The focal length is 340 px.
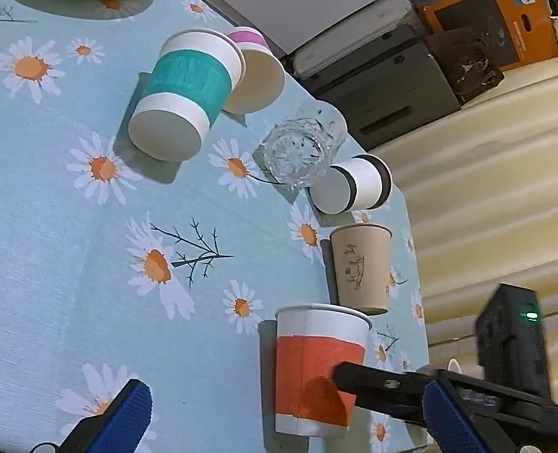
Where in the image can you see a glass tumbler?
[301, 151]

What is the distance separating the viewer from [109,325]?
170 millimetres

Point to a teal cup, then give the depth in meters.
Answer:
[180,96], 0.207 meters

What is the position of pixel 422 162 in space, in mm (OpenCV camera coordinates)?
(565, -274, 1267)

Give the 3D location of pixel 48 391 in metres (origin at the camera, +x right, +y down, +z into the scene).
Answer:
(-0.118, 0.076, 0.127)

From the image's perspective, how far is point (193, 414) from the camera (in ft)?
0.603

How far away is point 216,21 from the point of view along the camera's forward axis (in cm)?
39.4

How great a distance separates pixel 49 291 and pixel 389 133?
1.343 meters

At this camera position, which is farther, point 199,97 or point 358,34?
point 358,34

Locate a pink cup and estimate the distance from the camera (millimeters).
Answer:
(255, 76), 301 millimeters

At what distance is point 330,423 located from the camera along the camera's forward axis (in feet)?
0.660

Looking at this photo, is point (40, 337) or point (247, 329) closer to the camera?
point (40, 337)

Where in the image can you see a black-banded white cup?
(352, 184)

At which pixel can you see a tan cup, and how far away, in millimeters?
[362, 266], 334 millimeters

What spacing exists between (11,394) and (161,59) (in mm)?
237

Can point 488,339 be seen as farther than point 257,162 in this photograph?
No

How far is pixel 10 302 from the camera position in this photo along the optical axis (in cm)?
13.1

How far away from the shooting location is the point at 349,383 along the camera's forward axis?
187mm

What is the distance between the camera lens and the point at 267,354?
25.2cm

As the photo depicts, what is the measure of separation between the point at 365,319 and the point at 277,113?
280 millimetres

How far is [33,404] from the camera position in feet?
0.387

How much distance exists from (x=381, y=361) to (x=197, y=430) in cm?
27.7
